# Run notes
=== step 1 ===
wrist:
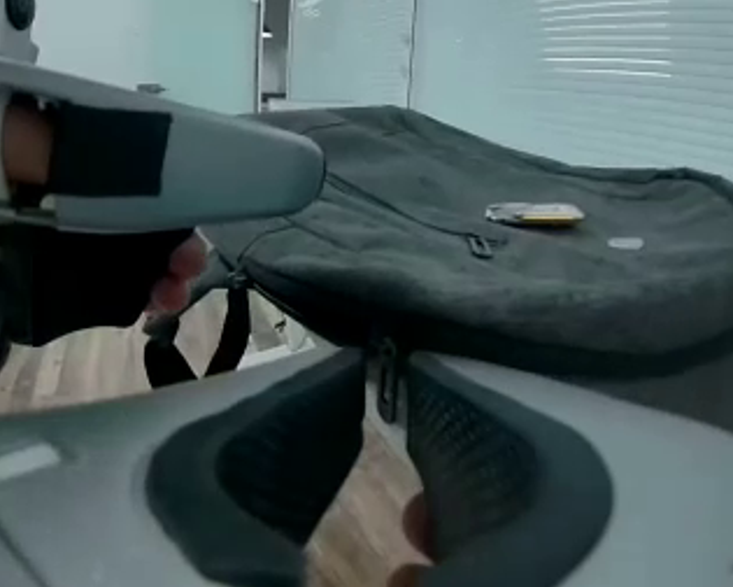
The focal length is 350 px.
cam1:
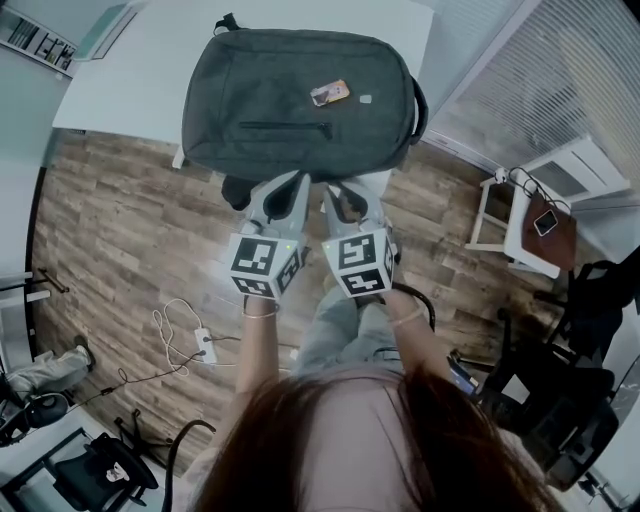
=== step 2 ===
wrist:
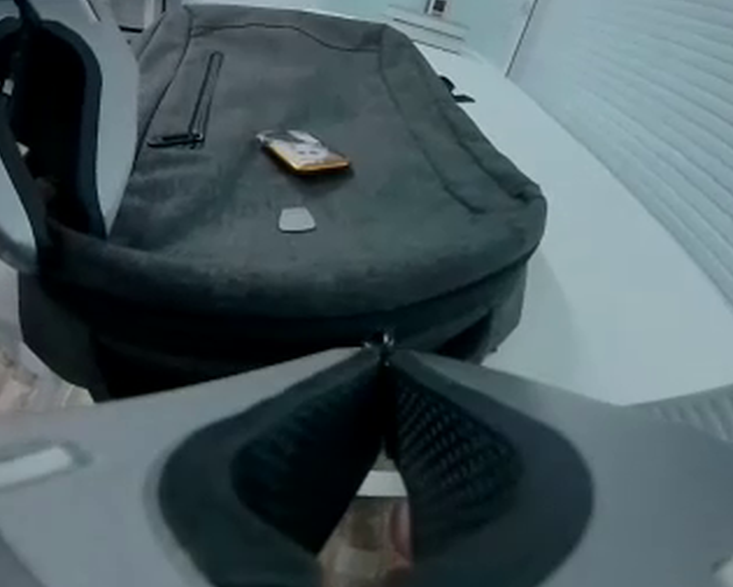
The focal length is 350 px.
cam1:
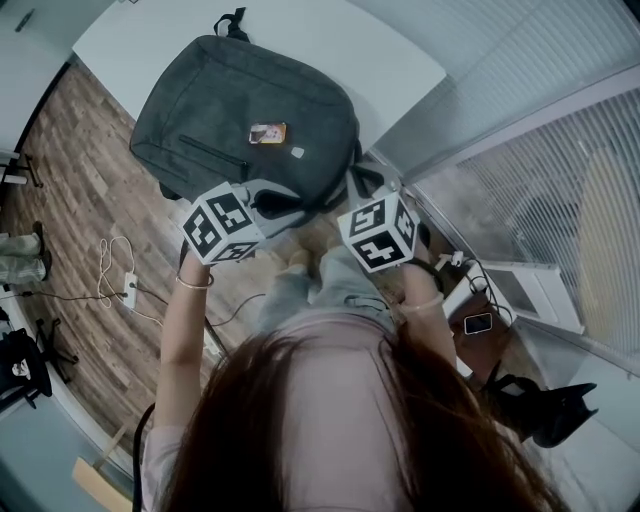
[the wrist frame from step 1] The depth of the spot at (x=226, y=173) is 3.0 in.
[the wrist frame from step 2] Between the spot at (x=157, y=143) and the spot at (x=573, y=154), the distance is 21.2 in.
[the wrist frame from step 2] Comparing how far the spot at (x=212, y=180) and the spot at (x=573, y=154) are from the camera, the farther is the spot at (x=573, y=154).
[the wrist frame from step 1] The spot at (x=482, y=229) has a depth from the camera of 8.1 in.
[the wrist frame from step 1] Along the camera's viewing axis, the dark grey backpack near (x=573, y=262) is 6.6 in out.
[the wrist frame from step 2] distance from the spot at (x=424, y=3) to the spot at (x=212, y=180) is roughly 117.7 in
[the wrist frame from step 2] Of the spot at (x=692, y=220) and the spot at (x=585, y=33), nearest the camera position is the spot at (x=692, y=220).
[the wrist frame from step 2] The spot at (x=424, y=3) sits 83.7 in from the camera.
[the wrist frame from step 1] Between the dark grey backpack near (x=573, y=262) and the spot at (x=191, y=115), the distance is 7.1 in.
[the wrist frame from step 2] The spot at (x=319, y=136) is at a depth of 10.1 in.
